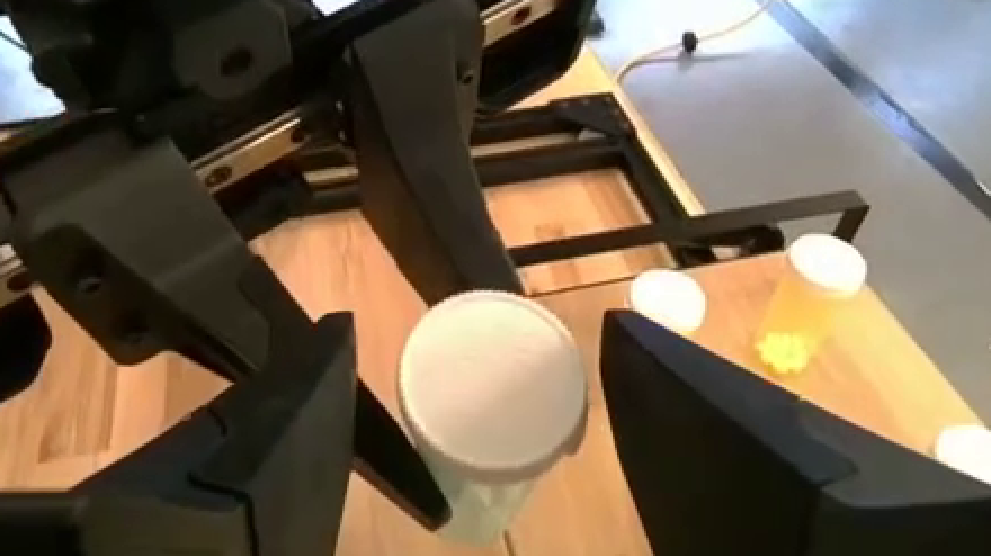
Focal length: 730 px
The distance separating the white cap @ (489, 368) from the fingertips is 0.7 centimetres.
